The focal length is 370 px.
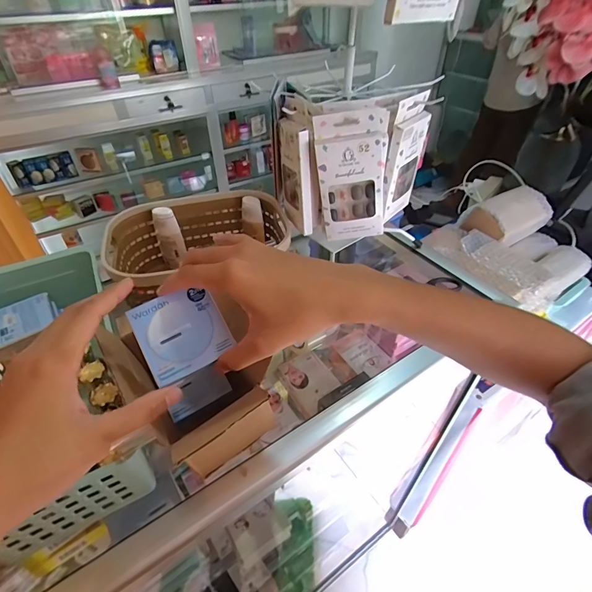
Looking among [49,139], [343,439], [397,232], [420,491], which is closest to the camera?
[397,232]

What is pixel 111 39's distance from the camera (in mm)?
1528

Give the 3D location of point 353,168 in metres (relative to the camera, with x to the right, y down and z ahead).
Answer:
(0.061, -0.135, 0.389)

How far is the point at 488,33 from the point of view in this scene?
211.0cm

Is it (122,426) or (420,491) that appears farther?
(420,491)

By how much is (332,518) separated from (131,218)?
1218 millimetres

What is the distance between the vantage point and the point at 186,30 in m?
1.520

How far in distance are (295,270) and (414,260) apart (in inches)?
15.34

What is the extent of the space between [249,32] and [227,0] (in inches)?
10.97

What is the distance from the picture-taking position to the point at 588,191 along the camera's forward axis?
88.9cm

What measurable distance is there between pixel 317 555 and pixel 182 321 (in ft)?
3.806

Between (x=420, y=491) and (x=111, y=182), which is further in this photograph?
(x=111, y=182)

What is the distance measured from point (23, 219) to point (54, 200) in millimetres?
375

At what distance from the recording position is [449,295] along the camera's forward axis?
11.24 inches

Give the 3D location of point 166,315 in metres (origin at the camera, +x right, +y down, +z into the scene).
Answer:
(-0.099, 0.015, 0.281)

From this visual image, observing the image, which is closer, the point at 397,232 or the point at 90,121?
the point at 397,232

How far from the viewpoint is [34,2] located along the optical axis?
4.454ft

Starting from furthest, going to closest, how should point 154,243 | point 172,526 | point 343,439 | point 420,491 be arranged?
1. point 343,439
2. point 420,491
3. point 154,243
4. point 172,526

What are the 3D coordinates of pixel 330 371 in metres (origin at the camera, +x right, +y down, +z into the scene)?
(0.061, 0.132, 0.637)

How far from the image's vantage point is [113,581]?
40.3 cm

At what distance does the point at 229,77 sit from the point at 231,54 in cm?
40.6

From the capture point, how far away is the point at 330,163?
0.386 metres

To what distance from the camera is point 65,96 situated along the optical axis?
1.422 m
